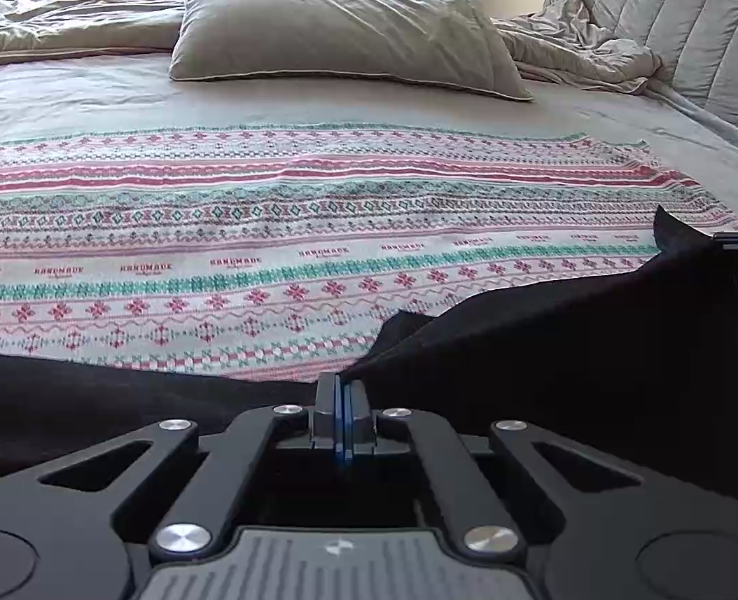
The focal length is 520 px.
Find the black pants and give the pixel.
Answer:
(5, 405)

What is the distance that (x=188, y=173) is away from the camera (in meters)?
0.45

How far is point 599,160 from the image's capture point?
2.132ft

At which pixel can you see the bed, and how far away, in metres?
(73, 95), 0.598 metres

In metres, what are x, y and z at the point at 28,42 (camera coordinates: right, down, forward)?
(-0.643, -0.480, 0.743)

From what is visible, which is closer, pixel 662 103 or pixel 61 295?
pixel 61 295

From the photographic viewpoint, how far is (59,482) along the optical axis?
0.07 meters

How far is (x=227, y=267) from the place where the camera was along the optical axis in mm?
348

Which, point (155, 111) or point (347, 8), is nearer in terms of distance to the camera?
point (155, 111)

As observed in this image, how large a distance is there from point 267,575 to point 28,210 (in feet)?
1.38

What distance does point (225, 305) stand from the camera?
317mm

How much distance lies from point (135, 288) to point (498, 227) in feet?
1.00

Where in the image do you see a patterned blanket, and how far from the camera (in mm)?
[215, 237], 371 mm

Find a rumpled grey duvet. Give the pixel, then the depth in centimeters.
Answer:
[26, 31], 75.4 centimeters

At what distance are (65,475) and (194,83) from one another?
722mm

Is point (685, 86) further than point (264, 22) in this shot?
Yes

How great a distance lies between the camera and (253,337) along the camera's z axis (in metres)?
0.30

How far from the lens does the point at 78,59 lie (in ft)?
2.47

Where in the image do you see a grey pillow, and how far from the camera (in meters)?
[339, 31], 0.746 meters

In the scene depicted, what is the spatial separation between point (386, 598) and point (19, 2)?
5.020 ft

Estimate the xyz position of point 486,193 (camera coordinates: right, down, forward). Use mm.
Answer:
(117, -103, 498)

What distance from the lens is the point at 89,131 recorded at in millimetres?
499
